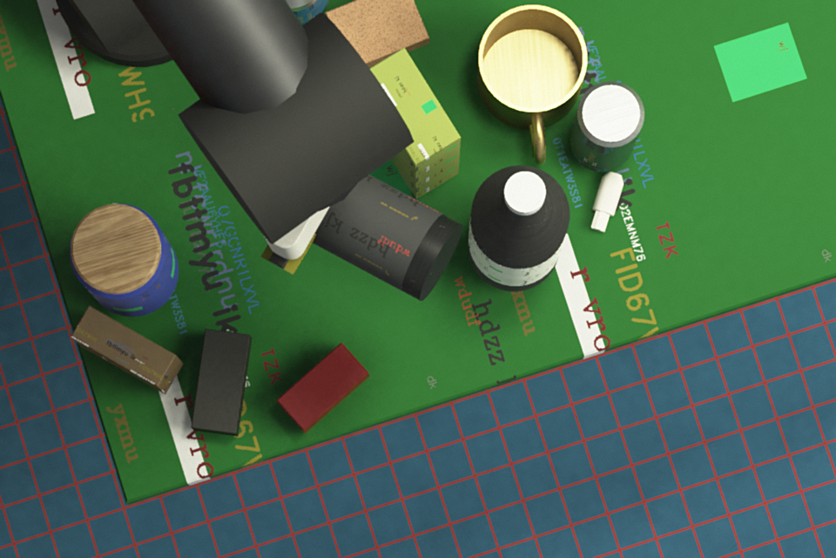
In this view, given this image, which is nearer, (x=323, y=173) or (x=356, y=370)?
(x=323, y=173)

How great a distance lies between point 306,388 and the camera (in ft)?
8.308

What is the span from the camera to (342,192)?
2.038m

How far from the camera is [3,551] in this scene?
10.723 ft

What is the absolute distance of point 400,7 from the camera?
257.9cm

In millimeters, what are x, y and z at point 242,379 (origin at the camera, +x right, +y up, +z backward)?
(-143, -82, -2537)

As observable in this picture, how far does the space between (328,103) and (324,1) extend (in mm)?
585

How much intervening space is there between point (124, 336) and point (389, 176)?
10.45 inches

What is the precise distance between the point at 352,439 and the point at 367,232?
1.082 meters

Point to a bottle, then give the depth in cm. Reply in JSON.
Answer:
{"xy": [517, 227], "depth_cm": 234.7}

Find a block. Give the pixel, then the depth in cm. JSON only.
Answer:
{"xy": [221, 382], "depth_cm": 253.7}

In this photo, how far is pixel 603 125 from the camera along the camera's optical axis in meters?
2.457

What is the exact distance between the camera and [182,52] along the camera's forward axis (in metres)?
1.986

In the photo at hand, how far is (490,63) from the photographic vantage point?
8.514 feet

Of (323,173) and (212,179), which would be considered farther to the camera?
(212,179)

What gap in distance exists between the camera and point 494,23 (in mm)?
2514

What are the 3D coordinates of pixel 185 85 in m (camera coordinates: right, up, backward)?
(-0.193, 0.161, -2.598)

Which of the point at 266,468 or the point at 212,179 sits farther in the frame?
the point at 266,468

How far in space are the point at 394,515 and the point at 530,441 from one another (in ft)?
0.536
